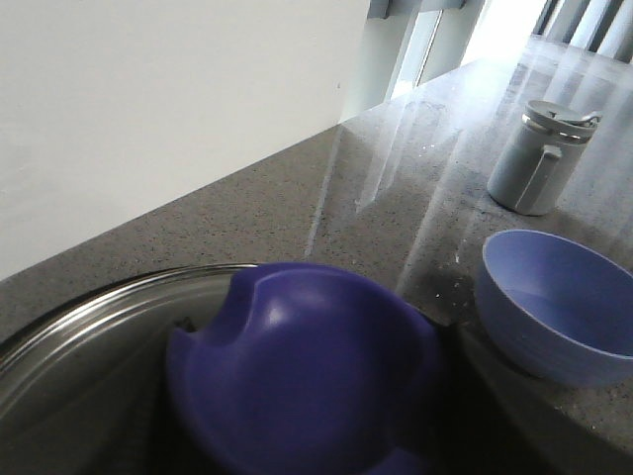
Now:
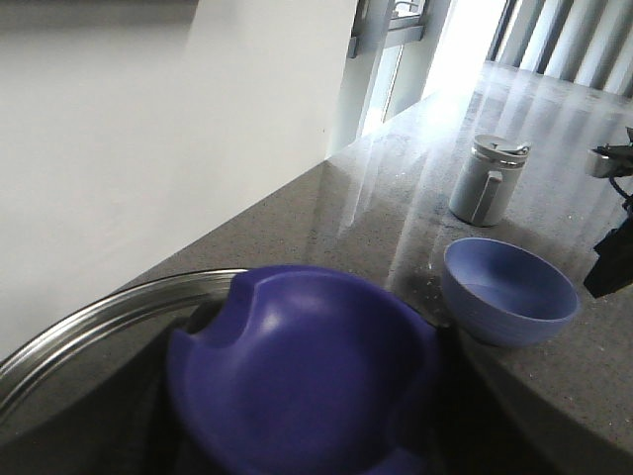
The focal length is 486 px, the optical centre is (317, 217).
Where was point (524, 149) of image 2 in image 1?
[592, 121]
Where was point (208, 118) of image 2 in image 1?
[168, 39]
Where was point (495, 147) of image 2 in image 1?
[553, 116]
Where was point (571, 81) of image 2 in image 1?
[626, 62]
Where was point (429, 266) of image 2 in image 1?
[456, 261]
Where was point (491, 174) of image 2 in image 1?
[547, 149]
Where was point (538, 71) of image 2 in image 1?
[590, 49]
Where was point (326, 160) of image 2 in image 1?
[340, 124]
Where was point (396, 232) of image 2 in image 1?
[418, 215]
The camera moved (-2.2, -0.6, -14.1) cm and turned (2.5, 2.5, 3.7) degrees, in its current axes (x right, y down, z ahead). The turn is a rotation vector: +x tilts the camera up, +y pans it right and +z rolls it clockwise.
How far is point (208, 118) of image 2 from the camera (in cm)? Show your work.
In image 1: (168, 39)
Lens distortion: small
Corrected for the turn = (168, 39) rotated by (-2.5, -2.5, -3.7) degrees = (136, 71)
Disparity in x = 136 − 208 = -72 px
Pixels from centre = 136 − 317 = -181 px
Depth = (focal length × move right − pixels from centre × move ahead) ÷ disparity = (486 × (-2.2) − (-181) × (-14.1)) ÷ (-72) = (-1069.2 − 2552.1) ÷ (-72) = -3621.3 ÷ (-72) = 50.3 cm
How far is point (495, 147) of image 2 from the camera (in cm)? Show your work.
In image 1: (553, 116)
Lens distortion: small
Corrected for the turn = (553, 116) rotated by (-2.5, -2.5, -3.7) degrees = (519, 126)
Disparity in x = 519 − 495 = 24 px
Pixels from centre = 519 − 317 = 202 px
Depth = (focal length × move right − pixels from centre × move ahead) ÷ disparity = (486 × (-2.2) − 202 × (-14.1)) ÷ 24 = (-1069.2 − (-2848.2)) ÷ 24 = 1779 ÷ 24 = 74.1 cm
